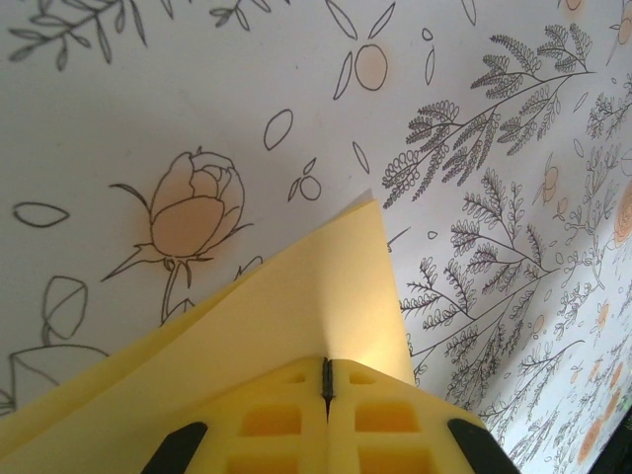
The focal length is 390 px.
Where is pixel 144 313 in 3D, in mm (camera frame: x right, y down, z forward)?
(-30, 13, 65)

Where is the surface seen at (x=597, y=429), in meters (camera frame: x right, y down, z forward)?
(0.225, 0.155, 0.308)

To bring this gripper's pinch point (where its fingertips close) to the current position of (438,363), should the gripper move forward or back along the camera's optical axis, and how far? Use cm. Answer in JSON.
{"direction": "forward", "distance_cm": 3.5}

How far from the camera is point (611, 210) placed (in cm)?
19.3

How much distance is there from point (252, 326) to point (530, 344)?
0.149 metres

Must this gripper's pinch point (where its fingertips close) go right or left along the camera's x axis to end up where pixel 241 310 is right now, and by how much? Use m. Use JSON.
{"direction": "left", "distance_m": 0.017}

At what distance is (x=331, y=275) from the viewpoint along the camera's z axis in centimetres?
8.9

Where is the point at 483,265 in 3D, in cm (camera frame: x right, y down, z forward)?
(5.5, 0.9, 12.9)

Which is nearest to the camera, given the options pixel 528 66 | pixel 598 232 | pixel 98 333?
pixel 98 333

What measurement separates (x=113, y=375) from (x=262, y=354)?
2.9 centimetres

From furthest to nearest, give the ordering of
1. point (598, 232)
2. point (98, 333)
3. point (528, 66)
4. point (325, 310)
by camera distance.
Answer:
point (598, 232) > point (528, 66) > point (325, 310) > point (98, 333)

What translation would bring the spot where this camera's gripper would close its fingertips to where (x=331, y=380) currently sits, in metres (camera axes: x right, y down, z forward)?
(0.001, -0.005, -0.016)

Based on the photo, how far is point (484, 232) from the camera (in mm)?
124

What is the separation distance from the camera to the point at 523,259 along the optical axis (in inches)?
5.77

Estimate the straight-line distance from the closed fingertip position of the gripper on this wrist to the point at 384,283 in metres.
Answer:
0.028

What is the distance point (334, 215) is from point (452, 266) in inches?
2.05

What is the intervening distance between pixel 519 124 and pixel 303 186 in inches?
3.26

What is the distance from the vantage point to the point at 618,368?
0.973 feet

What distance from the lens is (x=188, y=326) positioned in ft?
0.231

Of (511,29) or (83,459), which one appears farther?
(511,29)

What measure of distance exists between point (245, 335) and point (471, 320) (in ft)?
0.292

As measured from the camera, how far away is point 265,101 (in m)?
0.068

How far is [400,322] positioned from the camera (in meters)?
0.109

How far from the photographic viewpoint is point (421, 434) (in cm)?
6.0

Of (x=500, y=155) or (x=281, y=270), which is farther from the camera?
(x=500, y=155)

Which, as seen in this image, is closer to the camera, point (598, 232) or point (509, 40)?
point (509, 40)

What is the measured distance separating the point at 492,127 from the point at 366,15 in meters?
0.056
